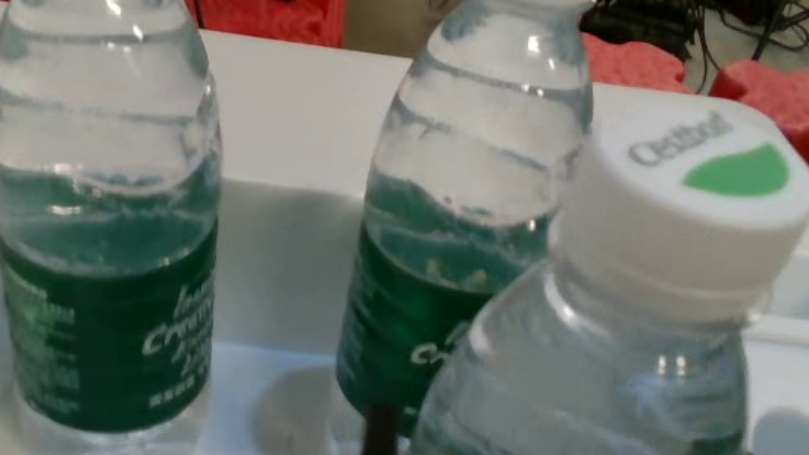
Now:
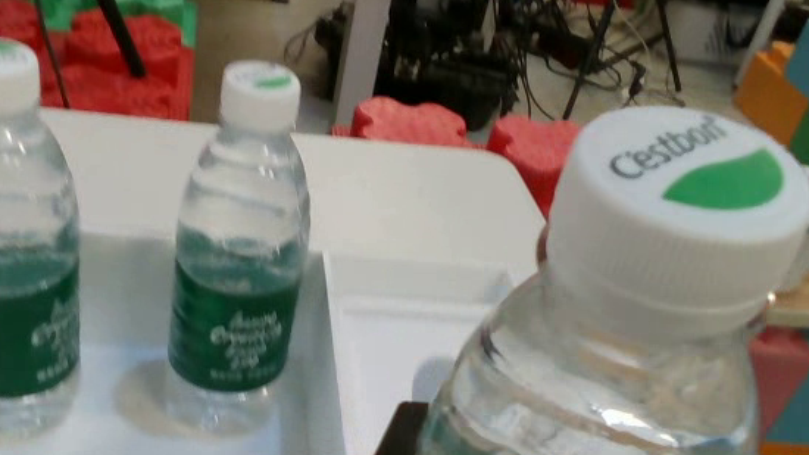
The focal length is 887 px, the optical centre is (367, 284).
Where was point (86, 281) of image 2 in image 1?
[224, 254]
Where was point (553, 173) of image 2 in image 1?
[808, 132]
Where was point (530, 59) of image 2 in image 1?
[706, 12]
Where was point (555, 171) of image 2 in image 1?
[808, 130]
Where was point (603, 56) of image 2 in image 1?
[790, 12]
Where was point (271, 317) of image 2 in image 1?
hidden
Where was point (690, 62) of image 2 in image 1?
out of view
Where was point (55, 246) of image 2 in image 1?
[183, 199]
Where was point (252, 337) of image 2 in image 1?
hidden
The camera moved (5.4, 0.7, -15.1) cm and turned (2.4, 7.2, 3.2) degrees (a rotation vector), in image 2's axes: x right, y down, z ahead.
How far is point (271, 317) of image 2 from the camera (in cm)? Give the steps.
In image 1: hidden, so can't triangulate
Depth by eye ≈ 41.0 cm
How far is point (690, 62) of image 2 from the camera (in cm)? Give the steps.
In image 1: out of view, so can't triangulate
Depth by eye ≈ 267.1 cm
